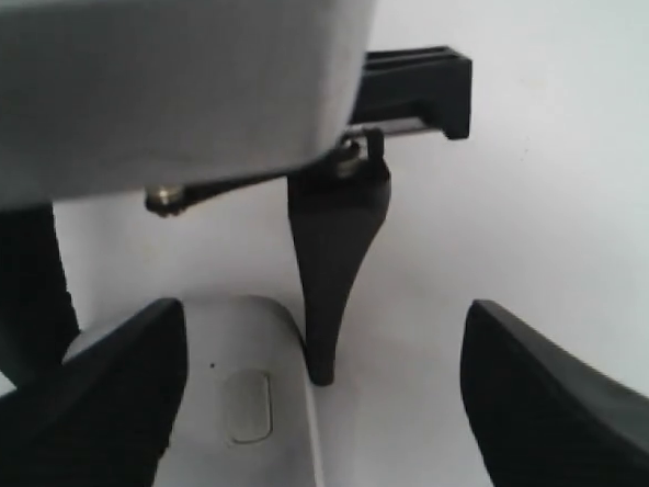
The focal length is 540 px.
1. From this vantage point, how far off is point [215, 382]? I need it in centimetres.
15.1 cm.
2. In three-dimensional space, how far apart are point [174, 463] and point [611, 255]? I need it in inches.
6.0 in.
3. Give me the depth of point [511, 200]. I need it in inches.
7.9 in.
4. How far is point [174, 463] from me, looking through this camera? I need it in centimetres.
14.2 cm.
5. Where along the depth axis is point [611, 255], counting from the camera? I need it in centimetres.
18.9 cm.
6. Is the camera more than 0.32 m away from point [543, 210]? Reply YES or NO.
NO.
